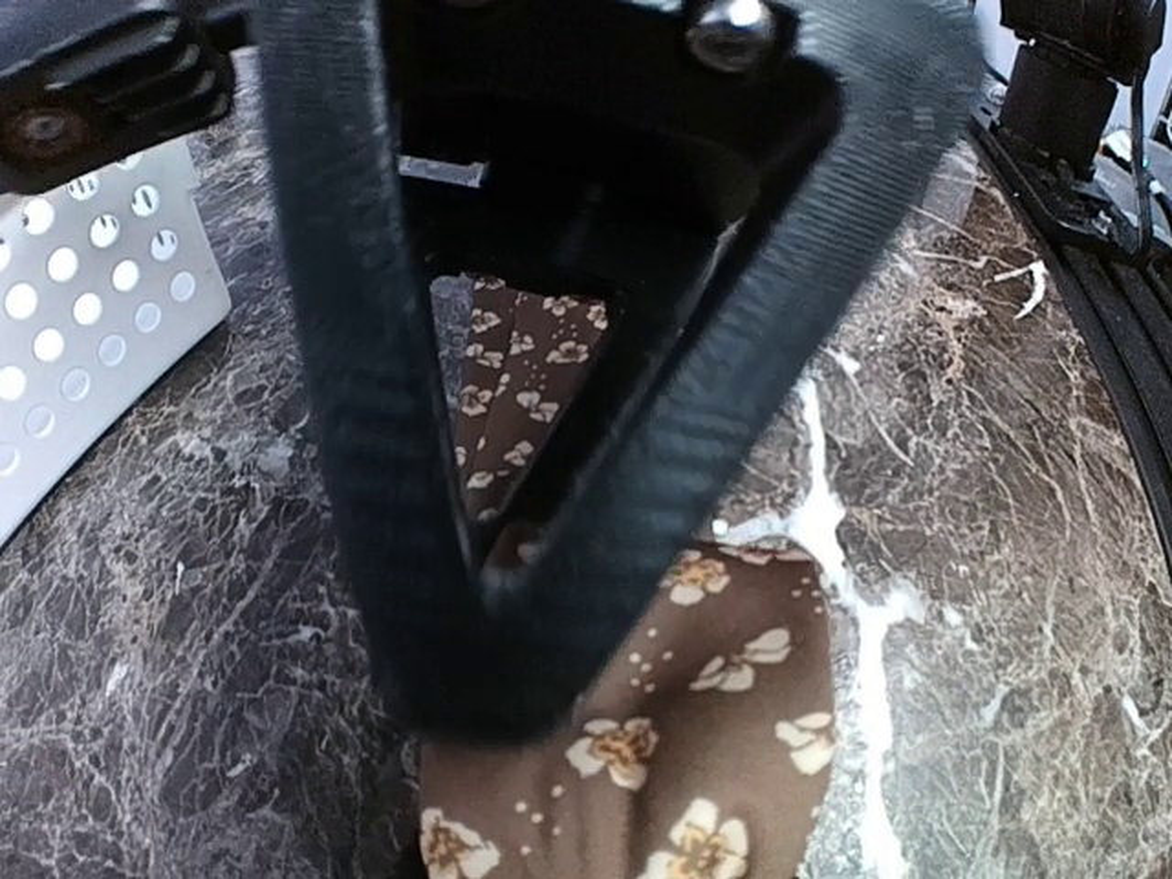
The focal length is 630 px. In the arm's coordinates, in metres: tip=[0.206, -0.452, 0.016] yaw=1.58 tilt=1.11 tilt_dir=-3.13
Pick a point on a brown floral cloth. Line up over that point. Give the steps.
Brown floral cloth: at (685, 770)
Where the gripper would land: (585, 775)
Offset right in the picture ≈ 0.011 m
Offset up in the picture ≈ -0.006 m
Picture right, in the arm's axes = (cos(yaw), sin(yaw)) = (cos(1.58), sin(1.58)) = (-0.009, 1.000)
Picture up, in the arm's axes = (-sin(yaw), cos(yaw)) = (-1.000, -0.009)
Move = offset right × picture right + offset up × picture up = 0.011 × (-0.009, 1.000) + (-0.006) × (-1.000, -0.009) = (0.006, 0.011) m
Target = tip + move = (0.206, -0.452) + (0.006, 0.011) = (0.212, -0.441) m
Distance to move = √(0.006² + 0.011²) = 0.013 m
Already lined up (within 0.02 m)? 0.013 < 0.02, so yes
